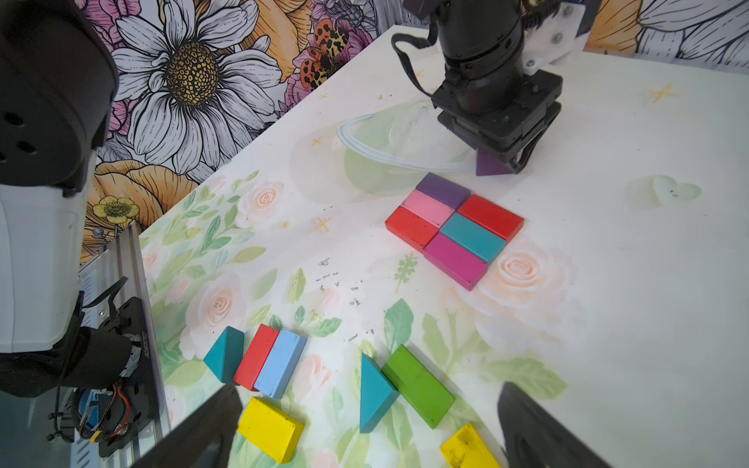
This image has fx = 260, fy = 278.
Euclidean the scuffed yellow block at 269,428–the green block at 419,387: 145 millimeters.
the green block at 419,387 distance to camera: 222 millimeters.
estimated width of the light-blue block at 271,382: 31 millimeters.
